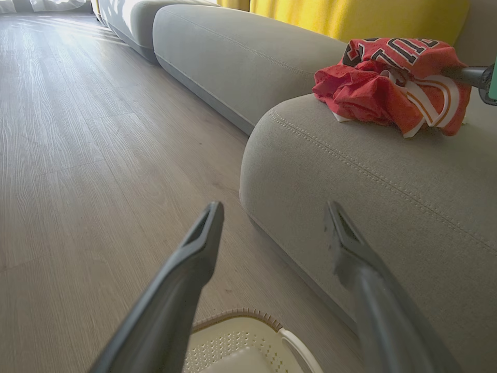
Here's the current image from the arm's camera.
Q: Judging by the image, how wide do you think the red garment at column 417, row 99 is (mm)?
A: 122mm
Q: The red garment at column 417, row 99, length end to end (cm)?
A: 23cm
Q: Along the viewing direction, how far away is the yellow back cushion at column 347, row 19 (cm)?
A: 111cm
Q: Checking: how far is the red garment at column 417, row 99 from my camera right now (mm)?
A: 357mm
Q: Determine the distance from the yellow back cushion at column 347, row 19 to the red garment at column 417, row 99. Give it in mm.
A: 963mm
